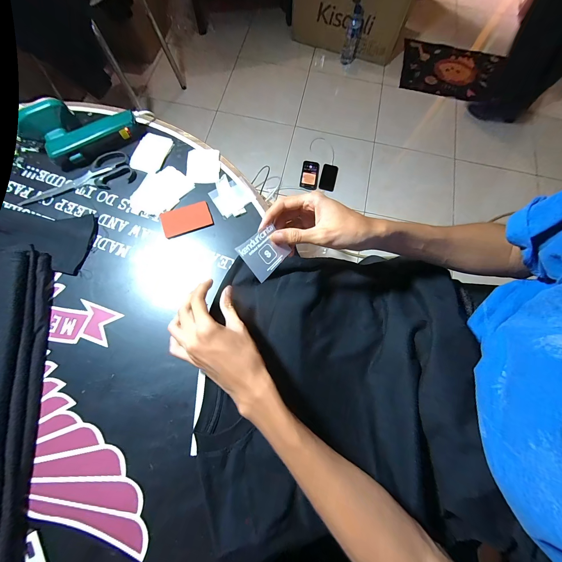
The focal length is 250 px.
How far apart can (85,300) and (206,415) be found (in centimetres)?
27.2

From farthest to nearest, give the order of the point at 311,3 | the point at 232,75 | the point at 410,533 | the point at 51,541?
the point at 232,75 > the point at 311,3 > the point at 51,541 > the point at 410,533

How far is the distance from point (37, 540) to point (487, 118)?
2019 mm

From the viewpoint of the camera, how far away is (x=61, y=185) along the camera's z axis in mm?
458

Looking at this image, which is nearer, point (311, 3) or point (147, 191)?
point (147, 191)

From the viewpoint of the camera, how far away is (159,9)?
1.42 meters

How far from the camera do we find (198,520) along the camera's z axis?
12.86 inches

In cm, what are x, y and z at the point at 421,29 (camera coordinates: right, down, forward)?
(81.5, -145.5, 142.1)

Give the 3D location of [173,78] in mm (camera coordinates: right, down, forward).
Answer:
(-536, -1005, 1223)

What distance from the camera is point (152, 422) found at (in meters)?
0.36

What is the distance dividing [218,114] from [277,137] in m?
0.29

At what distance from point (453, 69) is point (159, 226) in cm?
176.6

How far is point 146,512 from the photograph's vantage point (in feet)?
1.10

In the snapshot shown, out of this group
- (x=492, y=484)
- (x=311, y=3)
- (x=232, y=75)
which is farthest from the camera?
(x=232, y=75)

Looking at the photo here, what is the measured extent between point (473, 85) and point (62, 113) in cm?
180.8

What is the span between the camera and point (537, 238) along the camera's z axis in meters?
0.30

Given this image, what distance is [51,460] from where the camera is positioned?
1.129 ft

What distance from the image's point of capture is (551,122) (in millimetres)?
1273

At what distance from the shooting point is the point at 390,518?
0.26 m

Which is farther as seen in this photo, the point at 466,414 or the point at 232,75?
the point at 232,75

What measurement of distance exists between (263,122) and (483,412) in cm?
134.4

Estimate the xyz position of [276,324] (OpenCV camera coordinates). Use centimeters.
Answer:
(-0.7, 6.9, 39.0)
